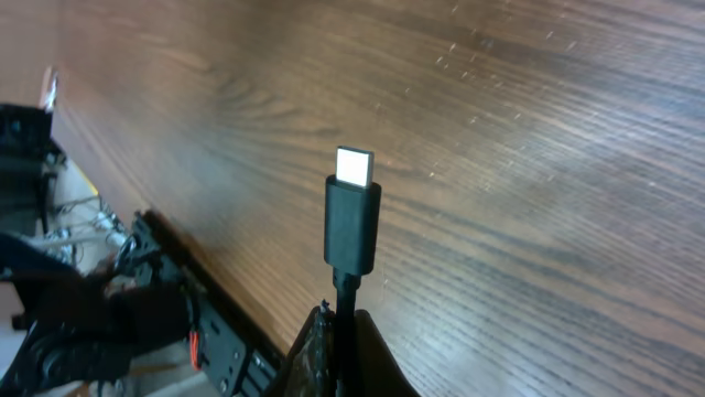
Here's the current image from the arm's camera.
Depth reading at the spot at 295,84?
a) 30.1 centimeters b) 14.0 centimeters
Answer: a
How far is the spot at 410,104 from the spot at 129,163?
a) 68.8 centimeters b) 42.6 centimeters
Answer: b
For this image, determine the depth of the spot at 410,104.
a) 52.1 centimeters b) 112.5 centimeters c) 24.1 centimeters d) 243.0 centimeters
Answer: c
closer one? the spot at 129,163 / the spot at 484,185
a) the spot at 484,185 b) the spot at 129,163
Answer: a
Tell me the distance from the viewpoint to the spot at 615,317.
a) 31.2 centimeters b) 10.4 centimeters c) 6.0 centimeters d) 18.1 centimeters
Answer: d
